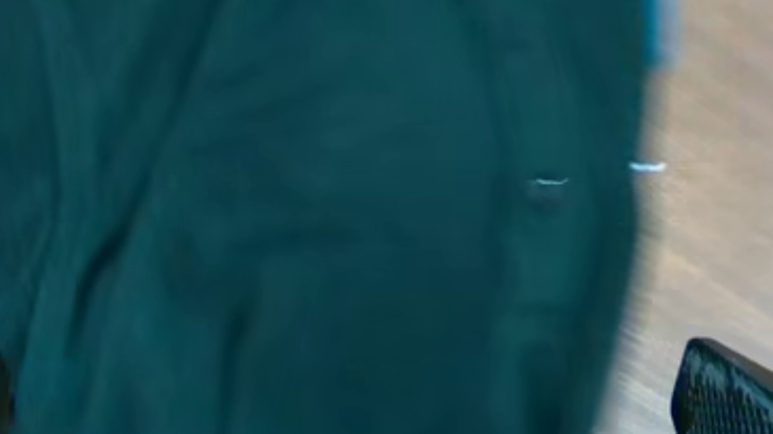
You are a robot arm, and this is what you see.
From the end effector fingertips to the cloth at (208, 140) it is 12 centimetres.
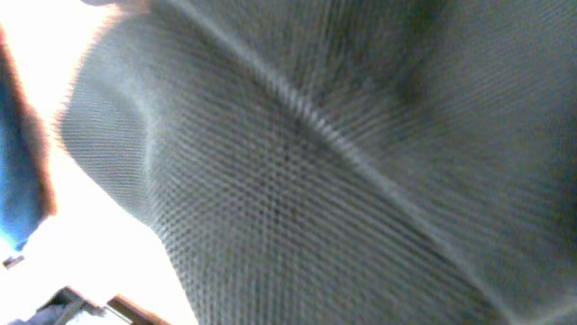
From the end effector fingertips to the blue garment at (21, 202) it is 32 centimetres.
